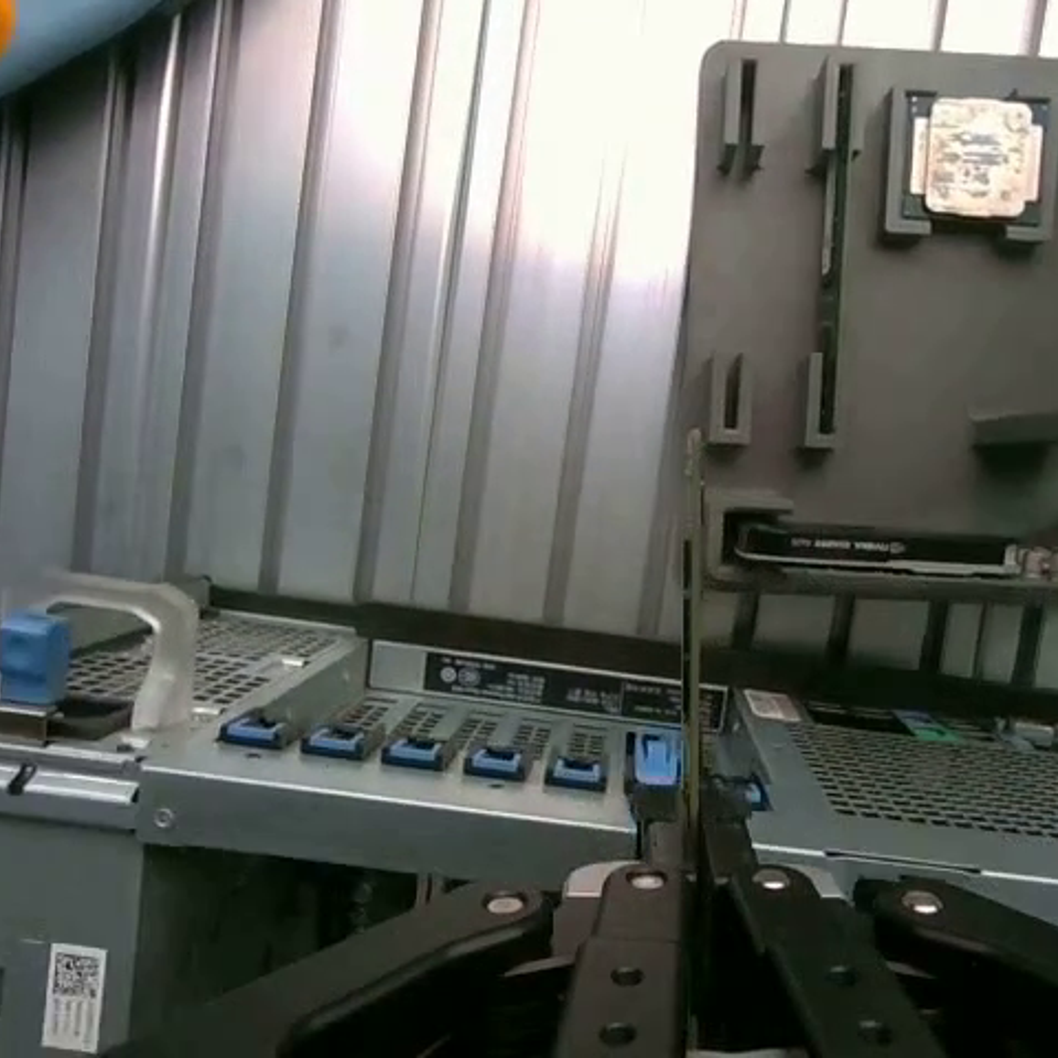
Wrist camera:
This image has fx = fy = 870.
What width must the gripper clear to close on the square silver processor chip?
I'd say 49 mm.
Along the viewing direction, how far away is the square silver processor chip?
About 328 mm from the camera.
